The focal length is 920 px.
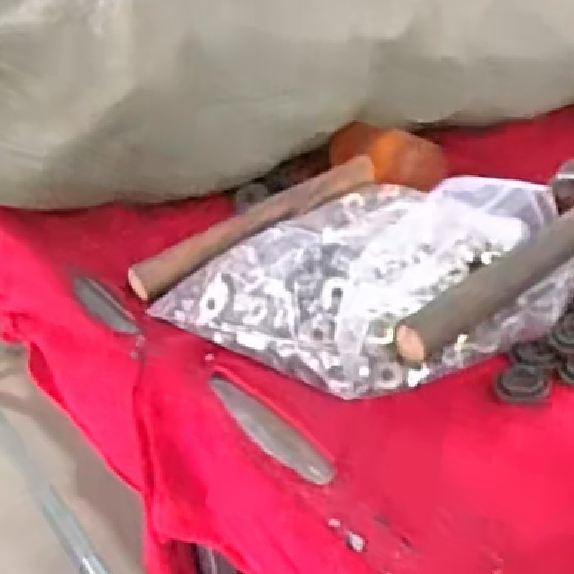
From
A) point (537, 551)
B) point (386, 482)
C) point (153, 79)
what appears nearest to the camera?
point (537, 551)

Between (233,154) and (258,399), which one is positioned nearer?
(258,399)

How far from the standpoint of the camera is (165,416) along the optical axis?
0.67 meters

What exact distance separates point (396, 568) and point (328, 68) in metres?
0.50

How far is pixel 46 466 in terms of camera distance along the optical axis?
1839 mm

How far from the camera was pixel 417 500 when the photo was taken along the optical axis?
0.50 metres

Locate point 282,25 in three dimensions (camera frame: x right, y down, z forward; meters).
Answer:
(-0.004, -0.230, 0.806)

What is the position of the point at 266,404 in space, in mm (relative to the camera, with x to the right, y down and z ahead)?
(-13, 75, 591)

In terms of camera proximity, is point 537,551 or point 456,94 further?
point 456,94

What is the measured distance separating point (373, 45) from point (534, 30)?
16.7 cm

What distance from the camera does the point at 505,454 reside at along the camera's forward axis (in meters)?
0.53

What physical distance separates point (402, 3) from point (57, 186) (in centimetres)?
35.1

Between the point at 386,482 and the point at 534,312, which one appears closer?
the point at 386,482

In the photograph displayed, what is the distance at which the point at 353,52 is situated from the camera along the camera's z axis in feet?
2.72

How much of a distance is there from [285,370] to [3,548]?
4.131ft

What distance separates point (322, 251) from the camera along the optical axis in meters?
0.67

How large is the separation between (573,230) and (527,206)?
36mm

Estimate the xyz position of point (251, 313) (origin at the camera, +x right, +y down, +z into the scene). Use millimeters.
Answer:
(-25, 18, 636)

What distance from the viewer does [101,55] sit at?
0.74 meters

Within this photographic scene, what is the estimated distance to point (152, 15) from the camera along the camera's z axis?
2.489 ft

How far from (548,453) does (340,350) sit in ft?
0.47

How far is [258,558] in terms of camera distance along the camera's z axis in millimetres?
615

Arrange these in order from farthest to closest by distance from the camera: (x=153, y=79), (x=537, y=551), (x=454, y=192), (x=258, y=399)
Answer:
1. (x=153, y=79)
2. (x=454, y=192)
3. (x=258, y=399)
4. (x=537, y=551)
